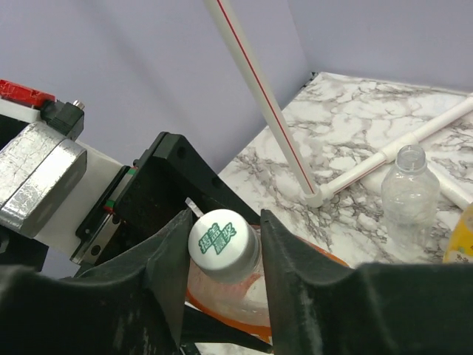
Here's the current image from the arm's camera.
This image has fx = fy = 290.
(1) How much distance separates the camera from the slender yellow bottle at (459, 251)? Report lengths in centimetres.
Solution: about 30.8 cm
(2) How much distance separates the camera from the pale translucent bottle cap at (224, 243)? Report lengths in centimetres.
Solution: about 12.3 cm
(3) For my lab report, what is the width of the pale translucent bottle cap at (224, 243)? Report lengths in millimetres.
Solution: about 33 mm
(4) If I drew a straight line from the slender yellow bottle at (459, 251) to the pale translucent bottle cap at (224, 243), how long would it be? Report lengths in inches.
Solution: about 12.2 in
